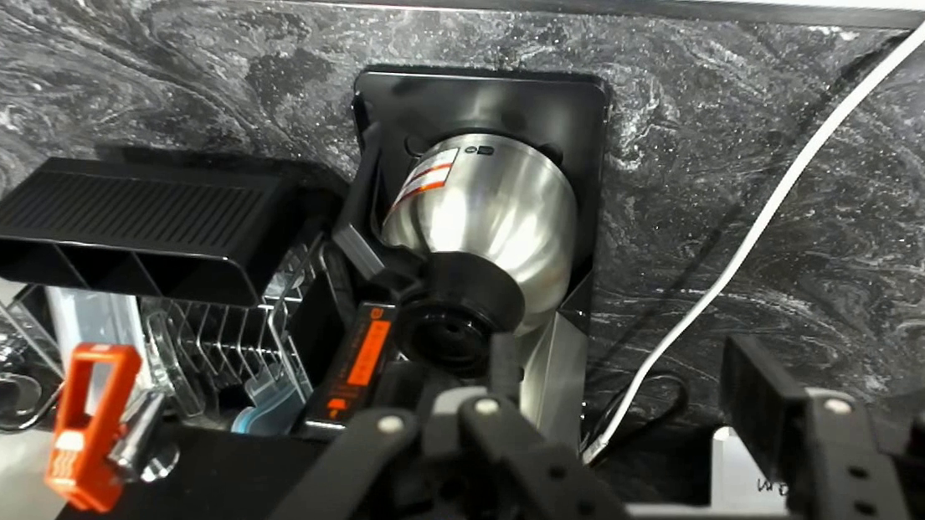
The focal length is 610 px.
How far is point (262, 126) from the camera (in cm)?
60.0
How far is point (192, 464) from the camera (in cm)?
28.7
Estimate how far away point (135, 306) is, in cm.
61.9
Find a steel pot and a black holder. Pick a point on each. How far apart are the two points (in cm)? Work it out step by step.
Steel pot: at (501, 201), depth ≈ 49.6 cm
Black holder: at (125, 226), depth ≈ 52.9 cm
Difference across the image ≈ 32.4 cm
Depth difference = 52.9 − 49.6 = 3.3 cm
Straight-line distance = √(difference across the image² + depth difference²) = √(32.4² + 3.3²) = 32.6 cm
